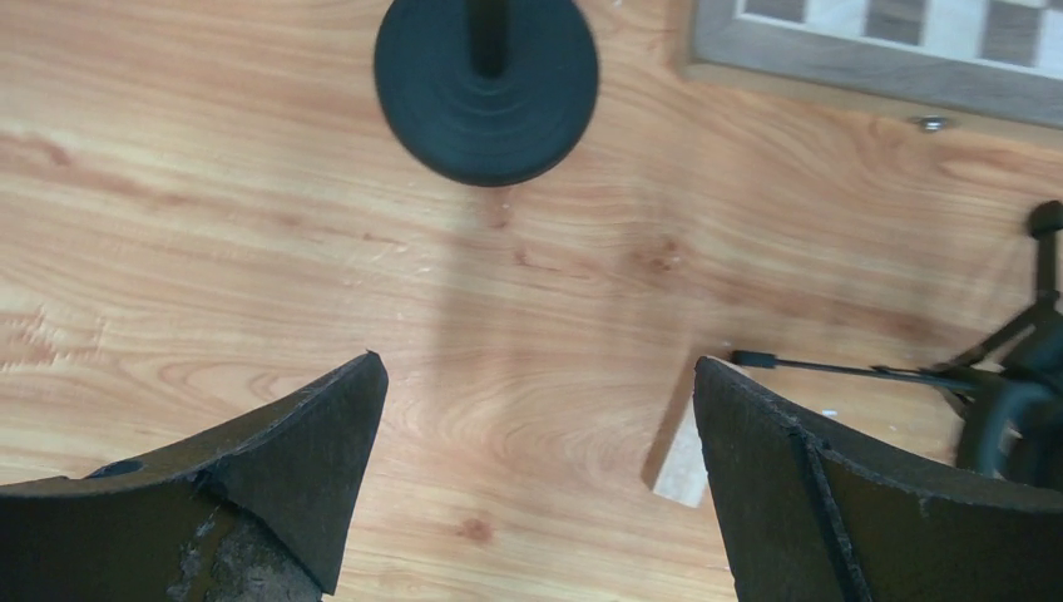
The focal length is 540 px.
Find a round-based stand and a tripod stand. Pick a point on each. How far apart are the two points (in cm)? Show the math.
Round-based stand: at (485, 63), depth ≈ 24.1 cm
Tripod stand: at (1005, 401), depth ≈ 23.0 cm
Offset in the image plane ≈ 26.9 cm
Depth offset = 24.1 - 23.0 = 1.1 cm
Distance = √(offset in the image plane² + depth offset²) = √(26.9² + 1.1²) = 26.9 cm
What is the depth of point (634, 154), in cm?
27.9
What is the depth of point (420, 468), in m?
0.274
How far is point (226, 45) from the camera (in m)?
0.261
